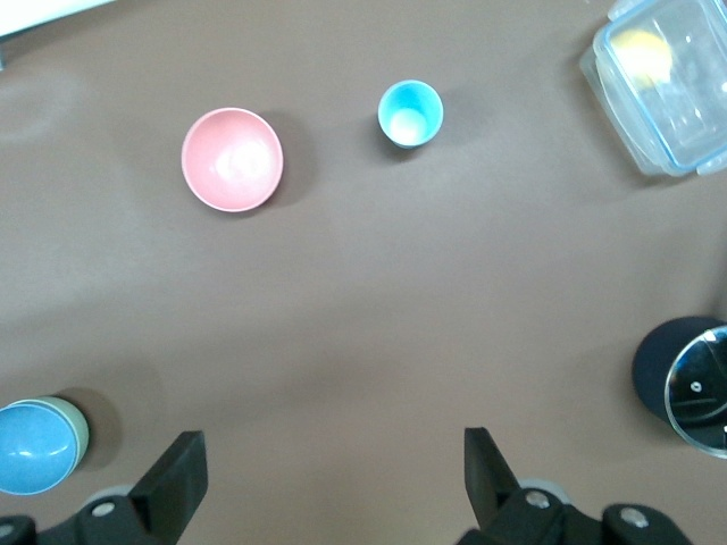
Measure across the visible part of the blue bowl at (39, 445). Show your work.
True size: about 12.6 cm
Opposite edges: (39, 405), (39, 492)
Size in pixels = 492 - 405 = 87 px
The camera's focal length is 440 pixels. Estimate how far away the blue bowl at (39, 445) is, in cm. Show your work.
Distance from the camera = focal length * true size / size in pixels = 440 * 12.6 / 87 = 63.7 cm
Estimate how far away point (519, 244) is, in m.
0.614
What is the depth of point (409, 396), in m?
0.648
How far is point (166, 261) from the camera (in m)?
0.649
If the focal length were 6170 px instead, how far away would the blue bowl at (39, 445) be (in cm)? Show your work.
Distance from the camera = focal length * true size / size in pixels = 6170 * 12.6 / 87 = 893.6 cm
